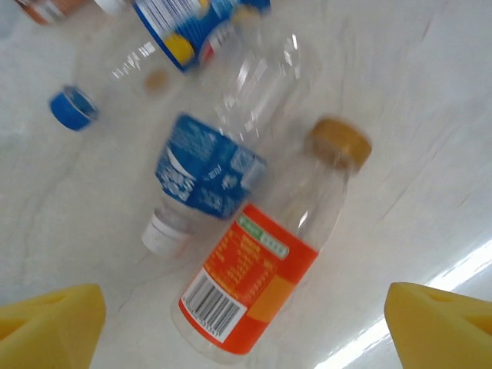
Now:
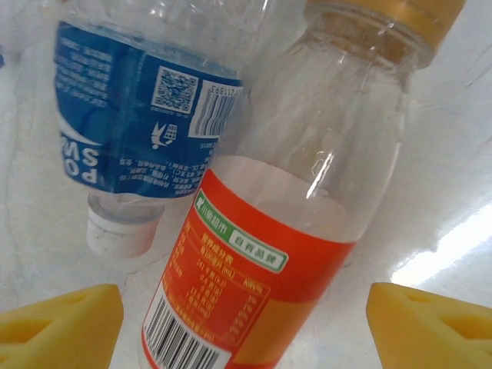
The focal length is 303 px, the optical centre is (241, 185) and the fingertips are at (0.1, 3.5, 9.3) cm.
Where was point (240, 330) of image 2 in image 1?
[255, 292]
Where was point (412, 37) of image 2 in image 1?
[351, 161]
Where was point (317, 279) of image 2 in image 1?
[299, 267]
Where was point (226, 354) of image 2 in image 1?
[244, 308]
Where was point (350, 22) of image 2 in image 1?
[325, 148]
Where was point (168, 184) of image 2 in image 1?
[221, 210]
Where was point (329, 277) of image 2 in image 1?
[303, 271]
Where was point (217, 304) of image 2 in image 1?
[245, 275]
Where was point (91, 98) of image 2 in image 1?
[199, 156]
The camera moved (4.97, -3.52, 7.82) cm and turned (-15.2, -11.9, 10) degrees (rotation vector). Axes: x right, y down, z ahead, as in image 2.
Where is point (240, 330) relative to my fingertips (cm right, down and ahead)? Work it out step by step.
Same point in image 1: (255, 292)
Lens distortion: small
Without the rotation = (255, 292) rotated by (15.2, 11.9, -10) degrees = (329, 200)
Shift in y = 200 - 330 = -130 px
Pixels from centre = 200 - 185 = 15 px
Depth = (focal length * move down - pixels from centre * move ahead) / shift = (303 * (-3.52) - 15 * 7.82) / (-130) = (-1066.56 - 117.3) / (-130) = -1183.86 / (-130) = 9.1 cm
Right of the camera = (x - centre x) * depth / focal length = (240 - 241) * 9.1 / 303 = 0.0 cm
Down from the camera = (y - centre y) * depth / focal length = (330 - 185) * 9.1 / 303 = 4.4 cm
Offset = (right, down, depth) - fingertips = (0.0, 4.4, 9.1) - (0.1, 3.5, 9.3) = (-0.1, 0.9, -0.2) cm
Would the fingertips close on that exact spot? yes
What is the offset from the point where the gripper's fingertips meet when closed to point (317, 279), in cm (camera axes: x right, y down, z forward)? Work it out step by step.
Same point in image 1: (299, 267)
Lens distortion: small
Without the rotation = (299, 267) rotated by (15.2, 11.9, -10) degrees = (372, 170)
Shift in y = 170 - 279 = -109 px
Pixels from centre = 170 - 185 = -15 px
Depth = (focal length * move down - pixels from centre * move ahead) / shift = (303 * (-3.52) - (-15) * 7.82) / (-109) = (-1066.56 - (-117.3)) / (-109) = -949.26 / (-109) = 8.7 cm
Right of the camera = (x - centre x) * depth / focal length = (317 - 241) * 8.7 / 303 = 2.2 cm
Down from the camera = (y - centre y) * depth / focal length = (279 - 185) * 8.7 / 303 = 2.7 cm
Offset = (right, down, depth) - fingertips = (2.2, 2.7, 8.7) - (0.1, 3.5, 9.3) = (2.1, -0.8, -0.6) cm
Would the fingertips close on that exact spot? maybe
